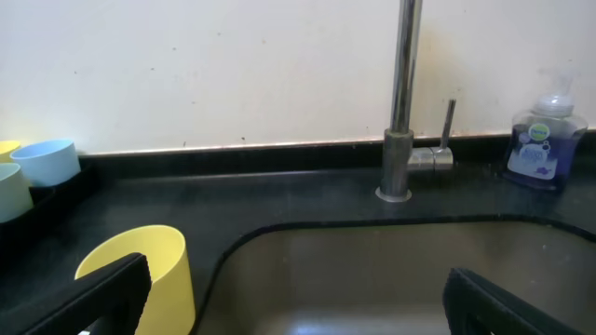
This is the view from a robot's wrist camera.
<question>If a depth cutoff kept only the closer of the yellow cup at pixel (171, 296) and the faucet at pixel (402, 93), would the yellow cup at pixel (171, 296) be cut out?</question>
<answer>no</answer>
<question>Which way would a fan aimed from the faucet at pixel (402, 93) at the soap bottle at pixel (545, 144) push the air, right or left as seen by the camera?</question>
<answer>right</answer>
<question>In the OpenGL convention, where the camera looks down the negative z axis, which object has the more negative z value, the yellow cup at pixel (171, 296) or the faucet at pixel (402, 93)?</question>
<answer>the faucet</answer>
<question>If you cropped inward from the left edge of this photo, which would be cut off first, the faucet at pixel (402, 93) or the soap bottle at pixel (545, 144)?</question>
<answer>the faucet</answer>
